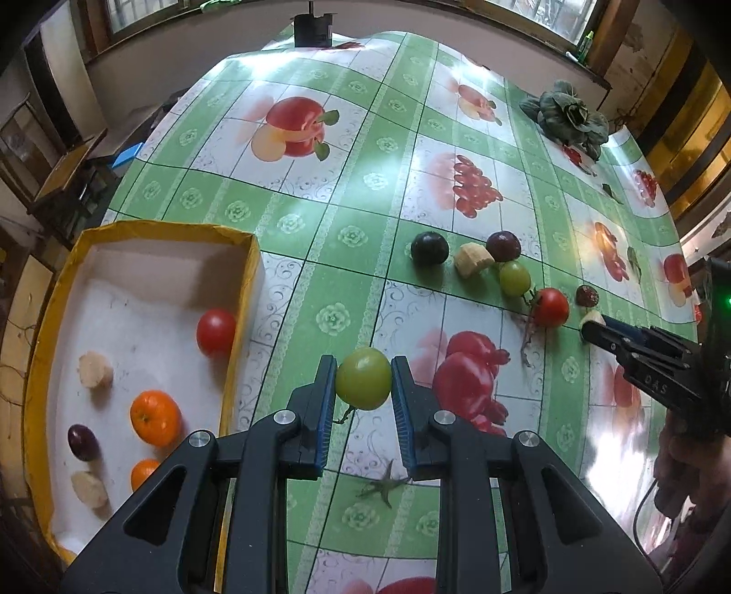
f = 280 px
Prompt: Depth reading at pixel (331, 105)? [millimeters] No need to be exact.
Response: Roughly 248 mm from the viewpoint.

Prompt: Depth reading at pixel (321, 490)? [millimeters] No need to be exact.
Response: Roughly 144 mm from the viewpoint.

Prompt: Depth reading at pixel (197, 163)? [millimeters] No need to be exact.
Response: Roughly 211 mm from the viewpoint.

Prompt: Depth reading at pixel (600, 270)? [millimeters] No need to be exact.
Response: Roughly 237 mm from the viewpoint.

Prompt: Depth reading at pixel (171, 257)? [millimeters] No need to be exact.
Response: Roughly 187 mm from the viewpoint.

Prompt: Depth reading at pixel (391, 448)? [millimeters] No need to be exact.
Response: Roughly 159 mm from the viewpoint.

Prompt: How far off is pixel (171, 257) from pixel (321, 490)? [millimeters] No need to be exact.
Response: That's roughly 203 mm.

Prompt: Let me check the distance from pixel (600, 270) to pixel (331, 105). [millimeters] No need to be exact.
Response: About 354 mm.

